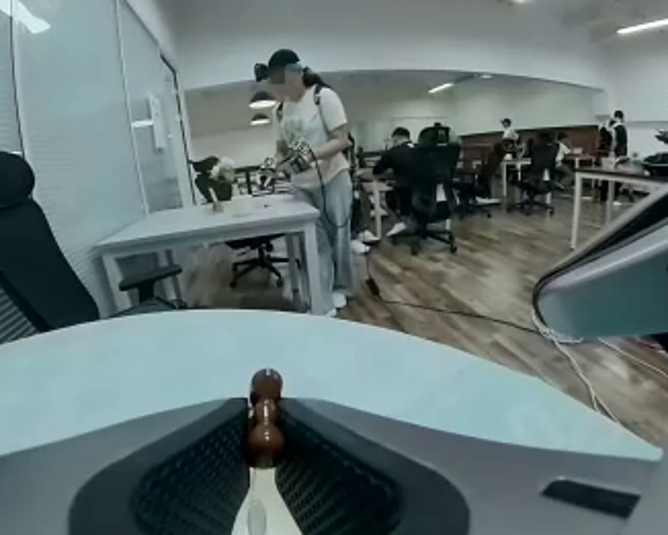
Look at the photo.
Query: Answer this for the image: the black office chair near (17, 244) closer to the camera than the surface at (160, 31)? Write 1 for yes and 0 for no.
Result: 1
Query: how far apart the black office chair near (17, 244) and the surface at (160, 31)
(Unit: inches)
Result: Around 125.3 inches, point to point.
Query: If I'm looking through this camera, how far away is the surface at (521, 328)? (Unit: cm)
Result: Roughly 171.6 centimetres.
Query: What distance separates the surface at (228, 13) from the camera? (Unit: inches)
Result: Approximately 122.5 inches.
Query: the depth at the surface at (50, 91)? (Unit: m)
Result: Approximately 0.761 metres.
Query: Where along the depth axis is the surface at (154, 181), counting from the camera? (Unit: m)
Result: Roughly 2.025 metres from the viewpoint.
